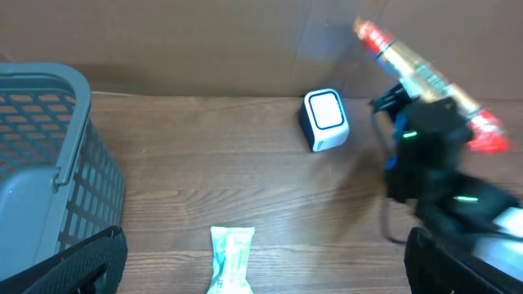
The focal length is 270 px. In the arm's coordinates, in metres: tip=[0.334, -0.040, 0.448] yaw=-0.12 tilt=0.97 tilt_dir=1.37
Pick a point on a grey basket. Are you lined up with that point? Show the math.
Grey basket: pixel (62, 186)
Spot straight below the gripper: (234, 283)
Error right in the picture ≈ -0.203 m
Error up in the picture ≈ 0.087 m
Picture right, in the arm's axes = (cos(yaw), sin(yaw)) = (cos(-0.12), sin(-0.12)) = (0.993, -0.120)
Picture up, in the arm's axes = (-sin(yaw), cos(yaw)) = (0.120, 0.993)
Move = error right × picture right + error up × picture up = -0.203 × (0.993, -0.120) + 0.087 × (0.120, 0.993) = (-0.191, 0.111) m
New position = tip + move = (0.334, -0.040) + (-0.191, 0.111) = (0.143, 0.071) m
Distance to move = √((-0.191)² + 0.111²) = 0.221 m
Lined up (within 0.02 m)? 0.221 ≥ 0.02, so no
